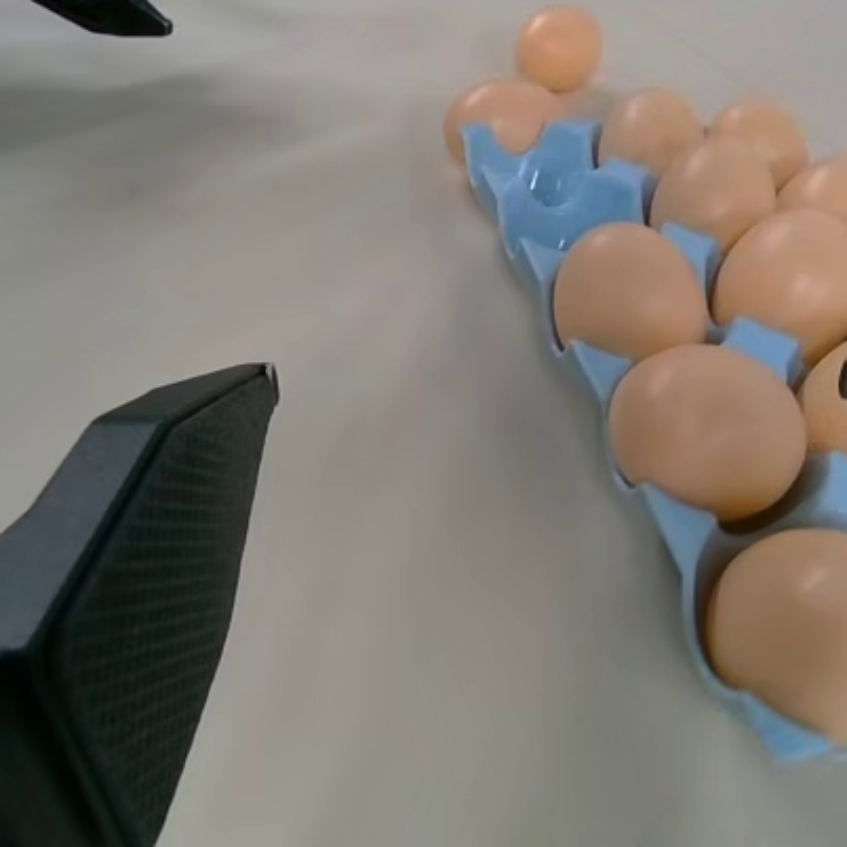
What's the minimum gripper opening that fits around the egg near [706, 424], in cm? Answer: ~5 cm
